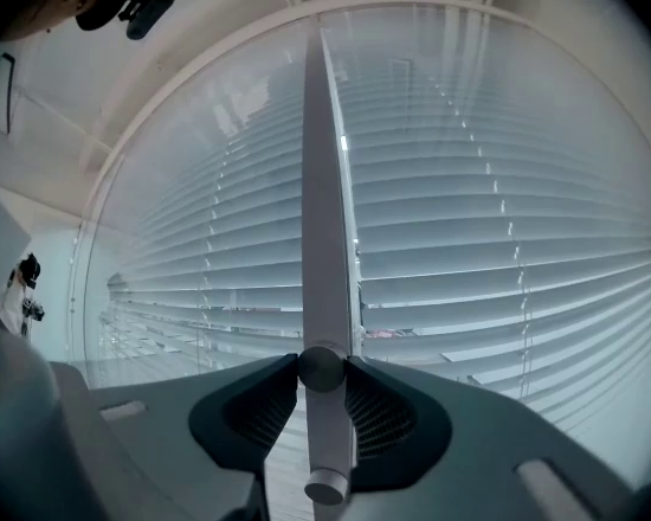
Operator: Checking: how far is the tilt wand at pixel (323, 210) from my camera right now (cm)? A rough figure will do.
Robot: Roughly 12 cm.
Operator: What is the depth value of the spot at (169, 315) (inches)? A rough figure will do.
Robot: The spot at (169, 315) sits about 9 in away.
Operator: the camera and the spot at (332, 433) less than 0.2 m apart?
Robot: yes
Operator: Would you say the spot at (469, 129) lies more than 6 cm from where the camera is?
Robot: yes
